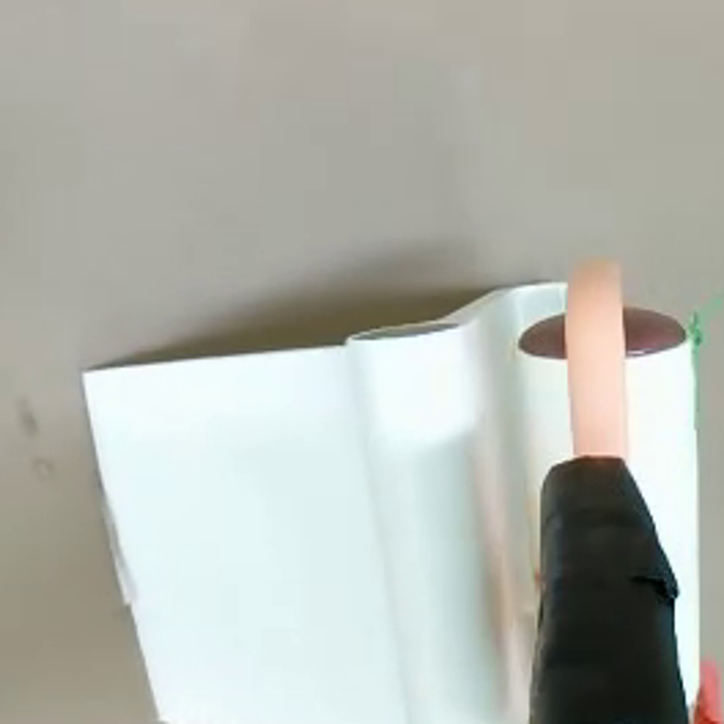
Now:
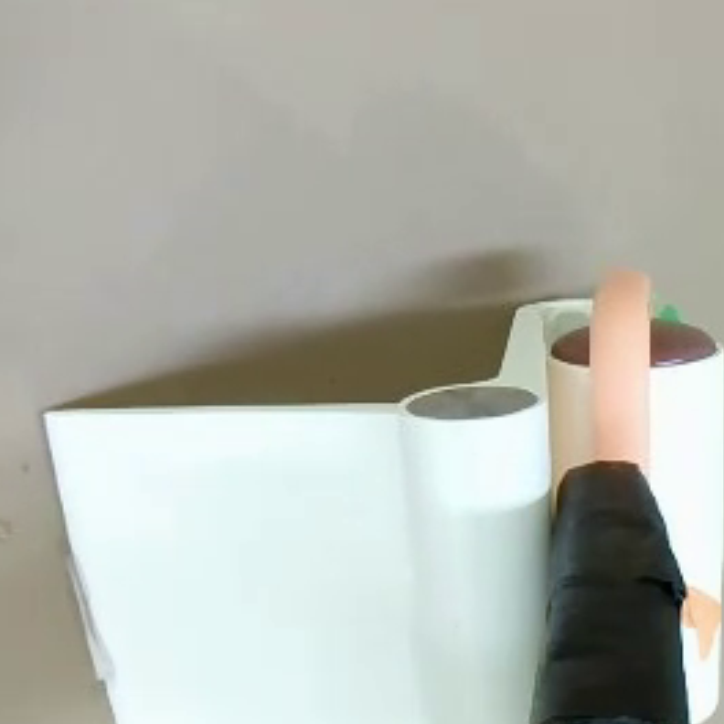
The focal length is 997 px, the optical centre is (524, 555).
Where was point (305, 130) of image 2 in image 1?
[300, 141]
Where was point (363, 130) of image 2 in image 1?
[350, 140]
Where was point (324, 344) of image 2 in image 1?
[320, 320]
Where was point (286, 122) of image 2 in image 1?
[283, 134]
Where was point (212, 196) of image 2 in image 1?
[222, 196]
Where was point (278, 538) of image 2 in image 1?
[263, 466]
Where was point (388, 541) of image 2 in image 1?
[348, 462]
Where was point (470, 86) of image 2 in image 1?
[444, 101]
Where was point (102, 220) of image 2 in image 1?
[130, 216]
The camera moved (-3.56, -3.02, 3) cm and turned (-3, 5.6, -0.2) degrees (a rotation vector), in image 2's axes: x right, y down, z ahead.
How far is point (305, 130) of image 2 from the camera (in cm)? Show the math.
Match in image 1: (300, 141)
Lens distortion: too large to triangulate
Estimated depth ~ 21.3 cm
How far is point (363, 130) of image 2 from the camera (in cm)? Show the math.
Match in image 1: (350, 140)
Lens distortion: too large to triangulate
Estimated depth ~ 22.2 cm
